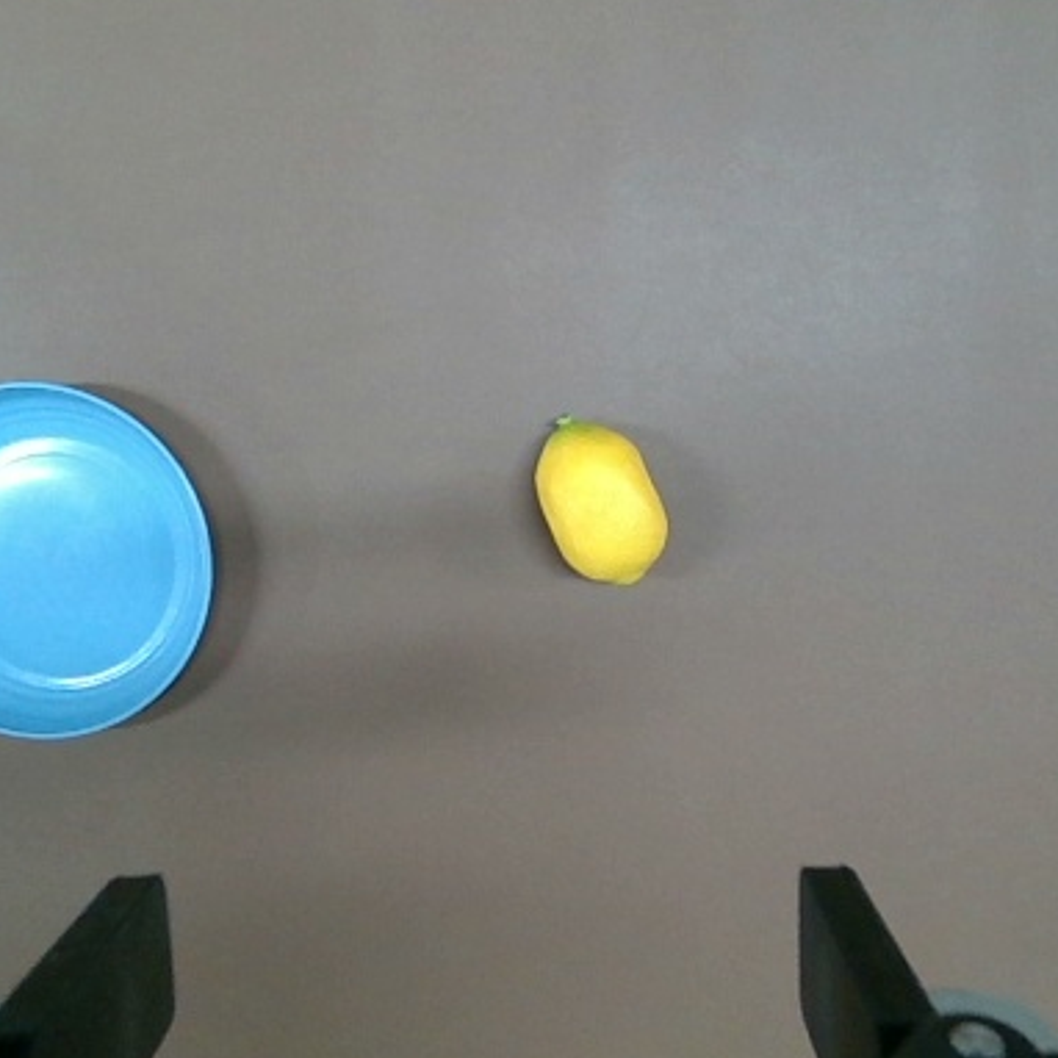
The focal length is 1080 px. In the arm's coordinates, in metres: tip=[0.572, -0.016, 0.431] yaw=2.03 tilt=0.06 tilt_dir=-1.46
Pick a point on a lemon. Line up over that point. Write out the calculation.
Lemon: at (602, 510)
Where the gripper would land: (571, 541)
Gap right in the picture ≈ 0.016 m
Gap up in the picture ≈ 0.017 m
Picture right, in the arm's axes = (cos(yaw), sin(yaw)) = (cos(2.03), sin(2.03)) = (-0.443, 0.896)
Picture up, in the arm's axes = (-sin(yaw), cos(yaw)) = (-0.896, -0.443)
Move = gap right · picture right + gap up · picture up = 0.016 · (-0.443, 0.896) + 0.017 · (-0.896, -0.443) = (-0.022, 0.007) m
Goal = tip + move = (0.572, -0.016) + (-0.022, 0.007) = (0.550, -0.009) m
Length of the move = √((-0.022)² + 0.007²) = 0.023 m
Lined up before the move (within 0.02 m)? 0.023 ≥ 0.02, so no
